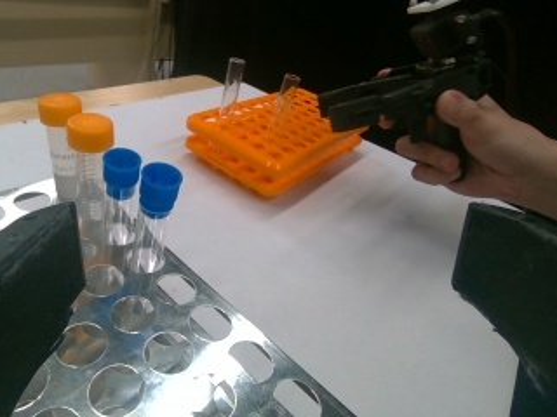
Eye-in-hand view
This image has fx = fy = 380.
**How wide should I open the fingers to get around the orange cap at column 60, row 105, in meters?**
0.019 m

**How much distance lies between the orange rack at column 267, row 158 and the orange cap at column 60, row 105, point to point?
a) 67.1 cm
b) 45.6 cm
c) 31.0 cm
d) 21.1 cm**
d

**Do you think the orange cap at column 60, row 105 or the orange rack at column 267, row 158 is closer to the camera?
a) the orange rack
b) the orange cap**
b

